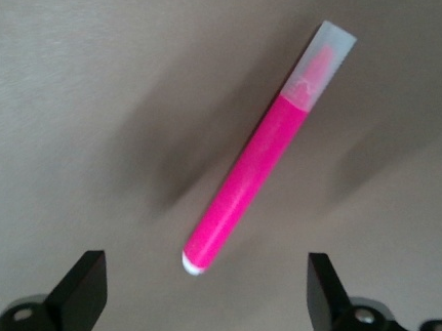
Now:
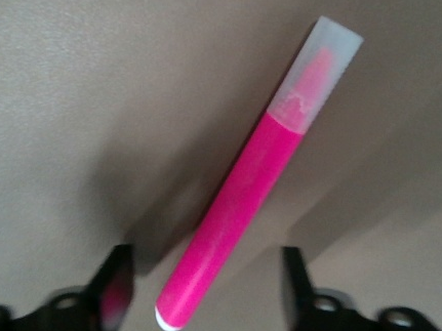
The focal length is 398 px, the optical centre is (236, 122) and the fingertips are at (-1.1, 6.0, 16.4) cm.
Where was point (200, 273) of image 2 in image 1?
[223, 222]
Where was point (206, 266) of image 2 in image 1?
[228, 217]
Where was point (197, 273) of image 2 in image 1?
[220, 222]
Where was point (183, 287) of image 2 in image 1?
[207, 234]
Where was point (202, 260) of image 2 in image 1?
[225, 212]
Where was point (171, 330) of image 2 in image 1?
[197, 272]
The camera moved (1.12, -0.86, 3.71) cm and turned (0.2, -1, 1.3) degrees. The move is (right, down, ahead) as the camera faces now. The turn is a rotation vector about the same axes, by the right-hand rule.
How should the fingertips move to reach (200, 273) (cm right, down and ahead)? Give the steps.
In image 1: (223, 222)
Lens distortion: small
With the camera's turn undone = (223, 222) rotated by (-0.2, 1, -1.3) degrees = (232, 224)
Shift in y = 224 - 273 = -49 px
Pixels from centre = 224 - 122 = 102 px
Depth = (focal length * move down - pixels from centre * move ahead) / shift = (398 * (-0.86) - 102 * 3.71) / (-49) = (-342.28 - 378.42) / (-49) = -720.7 / (-49) = 14.7 cm
Right of the camera = (x - centre x) * depth / focal length = (200 - 236) * 14.7 / 398 = -1.3 cm
Down from the camera = (y - centre y) * depth / focal length = (273 - 122) * 14.7 / 398 = 5.6 cm
Offset = (right, down, depth) - fingertips = (-1.3, 5.6, 14.7) - (-1.1, 6.0, 16.4) = (-0.2, -0.4, -1.7) cm
If I closed now, would that point be between the fingertips? yes
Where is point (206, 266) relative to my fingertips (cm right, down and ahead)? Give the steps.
In image 1: (228, 217)
Lens distortion: small
With the camera's turn undone = (228, 217) rotated by (-0.2, 1, -1.3) degrees = (237, 219)
Shift in y = 219 - 266 = -47 px
Pixels from centre = 219 - 122 = 97 px
Depth = (focal length * move down - pixels from centre * move ahead) / shift = (398 * (-0.86) - 97 * 3.71) / (-47) = (-342.28 - 359.87) / (-47) = -702.15 / (-47) = 14.9 cm
Right of the camera = (x - centre x) * depth / focal length = (206 - 236) * 14.9 / 398 = -1.1 cm
Down from the camera = (y - centre y) * depth / focal length = (266 - 122) * 14.9 / 398 = 5.4 cm
Offset = (right, down, depth) - fingertips = (-1.1, 5.4, 14.9) - (-1.1, 6.0, 16.4) = (0.0, -0.6, -1.5) cm
If I closed now, would that point be between the fingertips? yes
